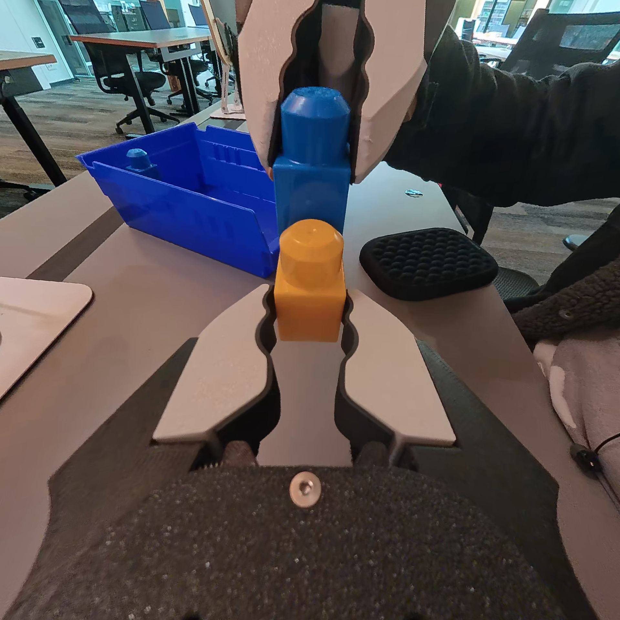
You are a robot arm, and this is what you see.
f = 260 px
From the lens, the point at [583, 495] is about 198 millimeters away.
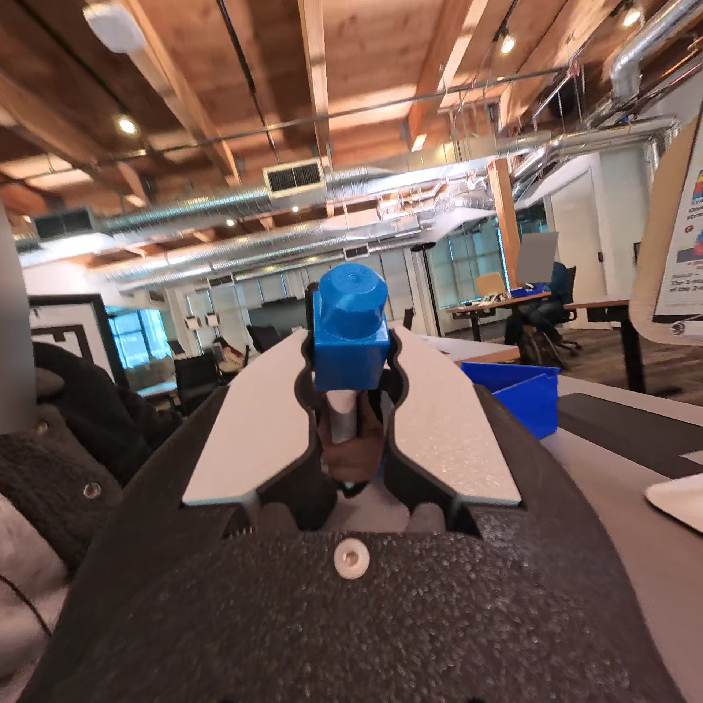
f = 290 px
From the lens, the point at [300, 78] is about 2889 millimeters away.
